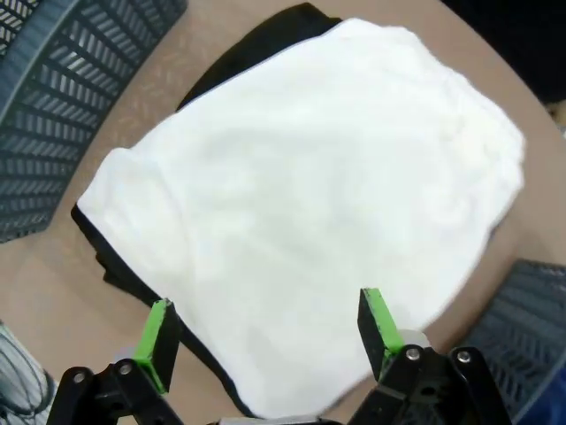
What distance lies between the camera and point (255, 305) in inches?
6.59

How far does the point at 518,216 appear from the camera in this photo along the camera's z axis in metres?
0.267

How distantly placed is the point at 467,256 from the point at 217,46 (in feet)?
0.847

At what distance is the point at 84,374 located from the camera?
83 millimetres

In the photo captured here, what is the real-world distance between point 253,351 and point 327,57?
16.6cm

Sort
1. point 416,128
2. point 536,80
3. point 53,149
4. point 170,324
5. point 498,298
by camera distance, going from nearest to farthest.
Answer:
point 170,324, point 416,128, point 53,149, point 498,298, point 536,80

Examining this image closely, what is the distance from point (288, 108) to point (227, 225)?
69 mm

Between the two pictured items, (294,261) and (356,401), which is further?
(356,401)

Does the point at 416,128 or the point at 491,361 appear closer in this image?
the point at 416,128

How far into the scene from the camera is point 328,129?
15.7 centimetres

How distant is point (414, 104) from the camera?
0.512 feet

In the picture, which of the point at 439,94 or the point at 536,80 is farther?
the point at 536,80

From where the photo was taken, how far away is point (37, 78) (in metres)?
0.147

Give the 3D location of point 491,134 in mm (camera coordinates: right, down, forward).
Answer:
(123, -51, 157)

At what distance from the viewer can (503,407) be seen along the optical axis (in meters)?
0.062

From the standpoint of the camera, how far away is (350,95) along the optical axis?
157mm

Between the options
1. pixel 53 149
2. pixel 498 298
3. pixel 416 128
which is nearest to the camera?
pixel 416 128

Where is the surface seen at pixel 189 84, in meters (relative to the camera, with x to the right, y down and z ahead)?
(-0.082, -0.119, 0.259)

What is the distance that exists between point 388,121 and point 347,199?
1.85 inches

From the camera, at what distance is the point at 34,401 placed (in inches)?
16.64

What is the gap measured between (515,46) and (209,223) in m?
0.478

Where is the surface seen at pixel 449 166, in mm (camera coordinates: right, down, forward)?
(90, -29, 156)

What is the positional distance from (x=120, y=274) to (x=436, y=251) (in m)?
0.185
